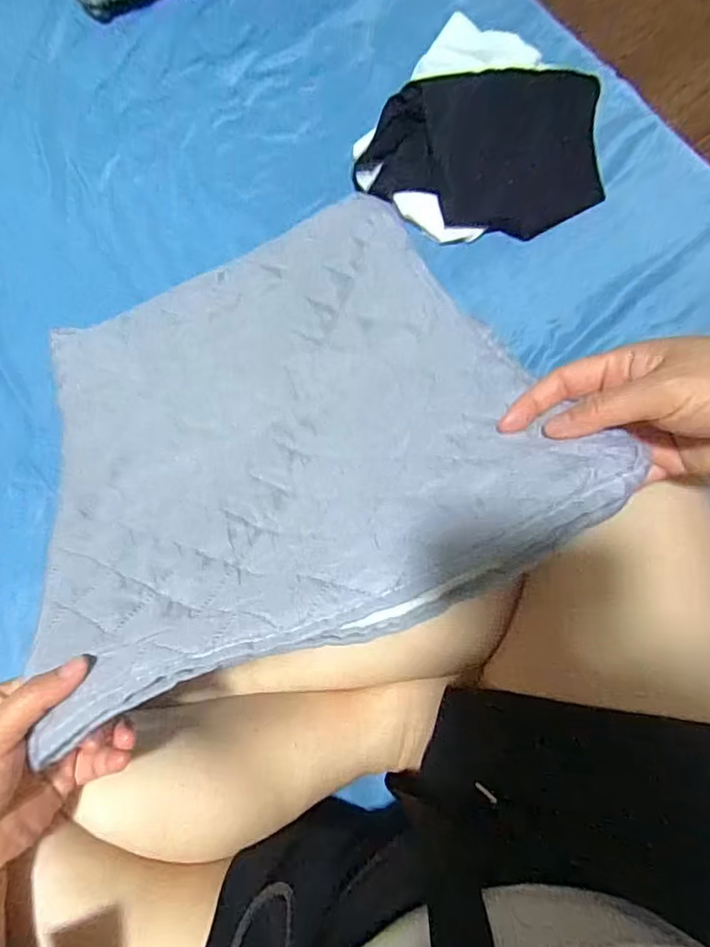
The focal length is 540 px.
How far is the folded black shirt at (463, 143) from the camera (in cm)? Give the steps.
Opposite edges: (352, 176), (601, 176)
Real size ≈ 22.7 cm
Apparent size = 601 − 352 = 249 px
Depth = focal length × real size / apparent size = 540 × 22.7 / 249 = 49.2 cm
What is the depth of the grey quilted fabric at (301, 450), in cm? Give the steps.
Opposite edges: (31, 742), (648, 461)
Real size ≈ 51.9 cm
Apparent size = √((648 − 31)² + (742 − 461)²) = 678 px
Depth = focal length × real size / apparent size = 540 × 51.9 / 678 = 41.3 cm
